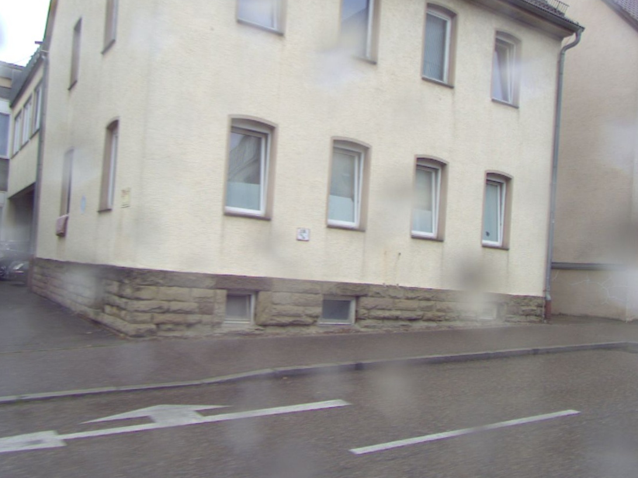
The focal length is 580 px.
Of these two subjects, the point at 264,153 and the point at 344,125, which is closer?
the point at 264,153

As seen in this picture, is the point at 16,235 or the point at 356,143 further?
the point at 16,235

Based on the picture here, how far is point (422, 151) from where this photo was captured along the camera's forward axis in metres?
12.1

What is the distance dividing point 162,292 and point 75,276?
3.47 m

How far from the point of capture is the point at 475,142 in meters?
13.0

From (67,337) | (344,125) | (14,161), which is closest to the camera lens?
(67,337)

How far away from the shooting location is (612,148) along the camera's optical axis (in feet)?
55.7

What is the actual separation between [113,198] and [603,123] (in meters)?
14.0

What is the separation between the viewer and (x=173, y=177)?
8.85m

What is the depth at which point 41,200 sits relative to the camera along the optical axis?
15.2 m

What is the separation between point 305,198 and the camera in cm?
1038

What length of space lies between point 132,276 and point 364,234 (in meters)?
4.64

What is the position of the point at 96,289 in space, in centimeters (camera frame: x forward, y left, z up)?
(983, 395, -85)

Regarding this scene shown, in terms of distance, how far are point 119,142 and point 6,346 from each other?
3.70 metres

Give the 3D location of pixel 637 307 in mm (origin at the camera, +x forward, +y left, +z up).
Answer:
(16910, -8652, -1829)

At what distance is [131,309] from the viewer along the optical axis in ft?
27.7

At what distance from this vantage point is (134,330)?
851 cm

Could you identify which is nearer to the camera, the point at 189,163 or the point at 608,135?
the point at 189,163

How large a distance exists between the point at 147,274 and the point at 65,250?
15.3 feet

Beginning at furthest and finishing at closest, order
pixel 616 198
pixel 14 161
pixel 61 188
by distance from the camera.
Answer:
1. pixel 14 161
2. pixel 616 198
3. pixel 61 188

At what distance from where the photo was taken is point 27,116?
18.7m

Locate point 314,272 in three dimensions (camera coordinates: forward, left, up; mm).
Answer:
(10486, 105, -581)

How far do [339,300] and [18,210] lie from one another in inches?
723
